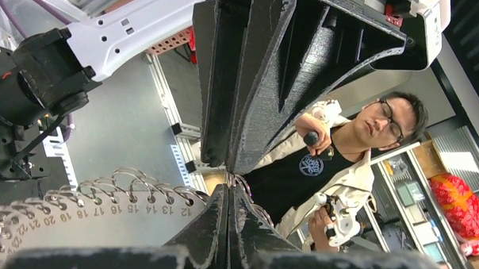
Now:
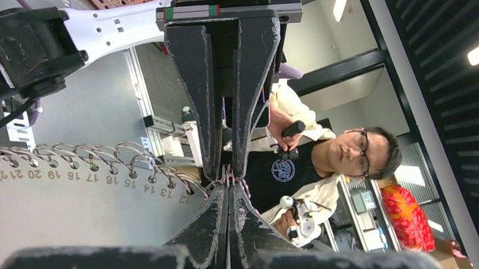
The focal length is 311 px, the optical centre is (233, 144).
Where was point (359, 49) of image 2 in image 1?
hidden
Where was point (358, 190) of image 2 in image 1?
[404, 181]
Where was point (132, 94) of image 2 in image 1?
[159, 104]
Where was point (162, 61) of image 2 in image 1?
[191, 71]
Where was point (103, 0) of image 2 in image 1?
hidden
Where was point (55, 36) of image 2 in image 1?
moved
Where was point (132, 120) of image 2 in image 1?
[160, 129]
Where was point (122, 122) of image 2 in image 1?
[151, 132]
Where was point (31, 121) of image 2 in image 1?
[65, 137]
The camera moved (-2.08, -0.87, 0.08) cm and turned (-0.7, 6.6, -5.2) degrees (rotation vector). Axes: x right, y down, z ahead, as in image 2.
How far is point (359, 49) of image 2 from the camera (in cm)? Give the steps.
Match in image 1: hidden, so can't triangulate
Depth ≈ 352.8 cm
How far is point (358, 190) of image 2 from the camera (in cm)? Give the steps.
Match in image 1: (404, 181)
Lens distortion: small
Without the rotation = (404, 181) rotated by (0.7, -6.6, 5.2) degrees = (356, 188)
Parallax in x = 356 − 358 = -2 px, too small to triangulate
Depth ≈ 297.0 cm
